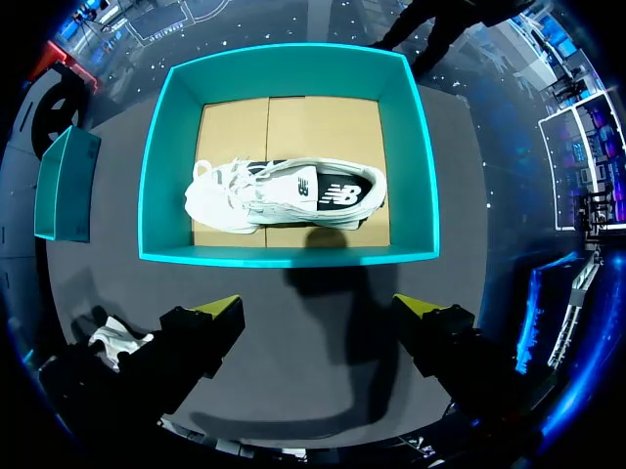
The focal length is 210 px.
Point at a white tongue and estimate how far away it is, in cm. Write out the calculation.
Location: (294, 185)
Endpoints: (259, 188), (317, 188)
Span in the image = 317 − 259 = 58 px
Actual span ≈ 6.9 cm
Distance from the camera = focal length × actual span / span in the image = 210 × 6.9 / 58 = 25.0 cm
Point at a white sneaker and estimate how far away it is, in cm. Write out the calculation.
Location: (240, 195)
Endpoints: (285, 160), (286, 223)
Span in the image = √((286 − 285)² + (223 − 160)²) = 63 px
Actual span ≈ 7.6 cm
Distance from the camera = focal length × actual span / span in the image = 210 × 7.6 / 63 = 25.3 cm
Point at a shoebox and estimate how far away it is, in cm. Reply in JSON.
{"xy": [279, 102], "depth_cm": 33.9}
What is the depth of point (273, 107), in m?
0.338
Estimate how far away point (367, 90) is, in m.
0.316
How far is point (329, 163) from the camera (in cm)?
25.2
